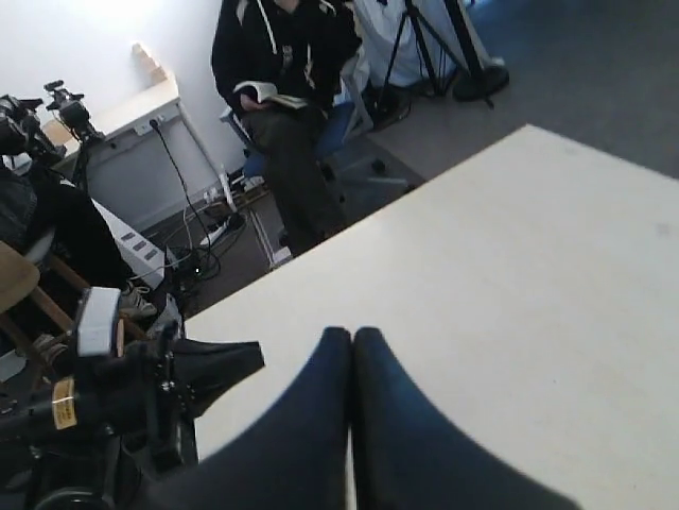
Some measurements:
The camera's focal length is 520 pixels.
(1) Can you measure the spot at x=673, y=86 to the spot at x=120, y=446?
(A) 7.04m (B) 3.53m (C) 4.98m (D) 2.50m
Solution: (D)
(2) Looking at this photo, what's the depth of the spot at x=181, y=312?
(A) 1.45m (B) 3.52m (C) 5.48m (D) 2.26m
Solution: (D)
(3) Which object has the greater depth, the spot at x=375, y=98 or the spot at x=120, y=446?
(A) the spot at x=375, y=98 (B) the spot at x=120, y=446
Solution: (A)
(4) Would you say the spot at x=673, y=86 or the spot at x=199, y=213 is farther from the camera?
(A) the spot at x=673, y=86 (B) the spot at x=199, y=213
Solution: (B)
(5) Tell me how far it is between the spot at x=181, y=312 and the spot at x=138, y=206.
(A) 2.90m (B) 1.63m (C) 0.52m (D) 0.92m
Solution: (D)
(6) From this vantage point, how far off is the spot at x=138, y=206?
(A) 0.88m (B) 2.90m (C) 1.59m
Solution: (B)
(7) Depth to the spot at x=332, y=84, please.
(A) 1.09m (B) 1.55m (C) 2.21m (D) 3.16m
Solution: (C)
